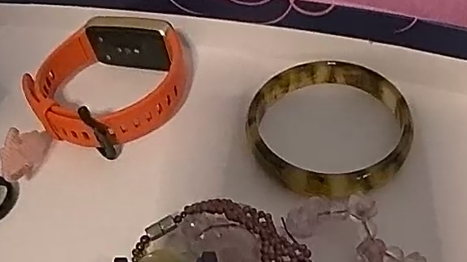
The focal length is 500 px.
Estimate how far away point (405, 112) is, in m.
0.162
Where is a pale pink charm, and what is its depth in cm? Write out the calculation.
Position in the image: (24, 155)
Endpoints: (13, 180), (32, 130)
Apparent size = sqrt((32 - 13)^2 + (180 - 130)^2) = 53 px
Physical size ≈ 2.3 cm
Distance = focal length * physical size / apparent size = 500 * 2.3 / 53 = 21.7 cm
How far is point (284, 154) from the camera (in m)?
0.174
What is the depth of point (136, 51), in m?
0.217
